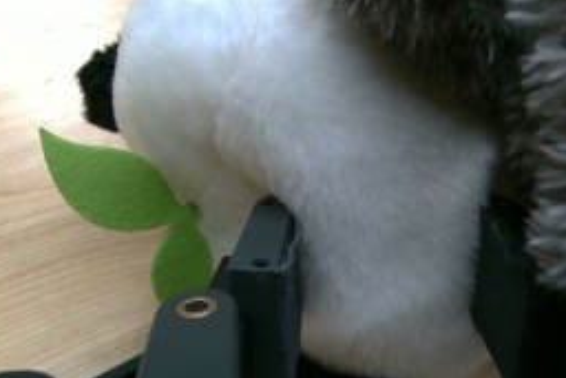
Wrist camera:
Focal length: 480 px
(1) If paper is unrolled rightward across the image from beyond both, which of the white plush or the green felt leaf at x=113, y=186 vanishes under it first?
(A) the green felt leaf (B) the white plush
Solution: A
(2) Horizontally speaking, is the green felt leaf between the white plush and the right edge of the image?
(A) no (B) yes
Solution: A
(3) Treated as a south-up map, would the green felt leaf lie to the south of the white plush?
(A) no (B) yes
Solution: A
